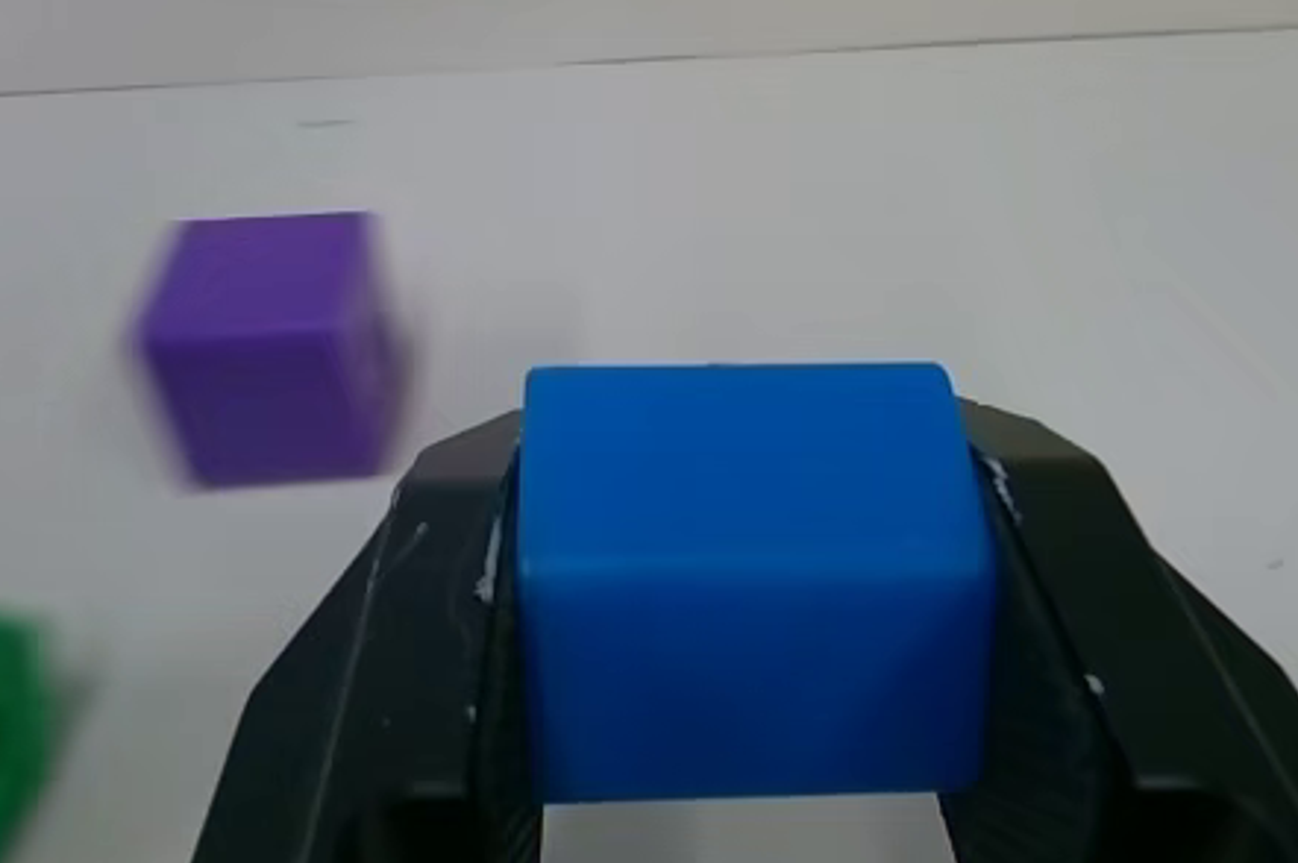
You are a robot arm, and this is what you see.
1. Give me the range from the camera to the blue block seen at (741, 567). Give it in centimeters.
6.7 cm.
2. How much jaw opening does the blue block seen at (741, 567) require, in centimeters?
2.8 cm.
